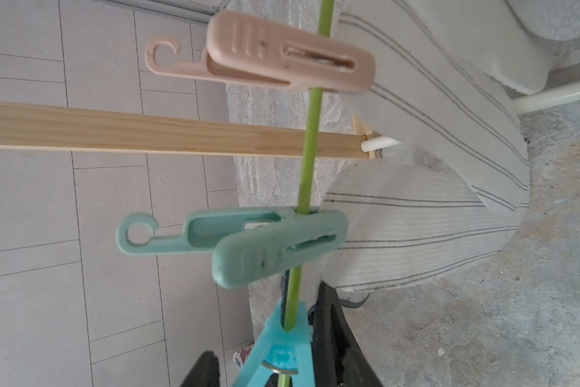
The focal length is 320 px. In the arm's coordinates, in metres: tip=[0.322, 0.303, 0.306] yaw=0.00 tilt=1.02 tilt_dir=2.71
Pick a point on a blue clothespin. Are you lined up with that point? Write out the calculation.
Blue clothespin: pixel (278, 363)
Where the gripper would land if lowered straight down: (579, 229)
Gap right in the image ≈ -0.017 m
Gap up in the image ≈ -0.013 m
Image right, in the arm's axes = (cos(yaw), sin(yaw)) = (cos(0.00), sin(0.00)) = (1.000, 0.000)
Image up, in the arm's axes = (-sin(yaw), cos(yaw)) = (0.000, 1.000)
Move = gap right × image right + gap up × image up = -0.017 × (1.000, 0.000) + (-0.013) × (0.000, 1.000) = (-0.017, -0.013) m
New position = tip + move = (0.322, 0.303) + (-0.017, -0.013) = (0.305, 0.290) m
Length of the move = √((-0.017)² + (-0.013)²) = 0.021 m
Lined up (within 0.02 m)? 0.021 ≥ 0.02, so no
